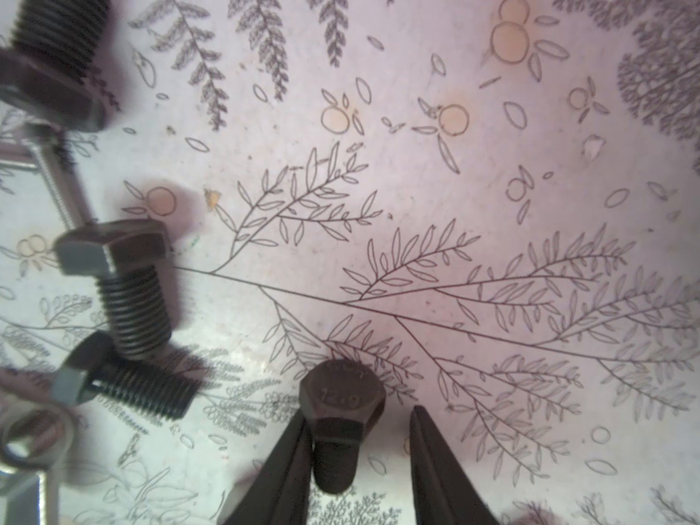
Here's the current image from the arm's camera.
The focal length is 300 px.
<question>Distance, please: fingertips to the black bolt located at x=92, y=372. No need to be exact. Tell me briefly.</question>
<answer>Right now, the black bolt located at x=92, y=372 is 0.08 m from the gripper tips.</answer>
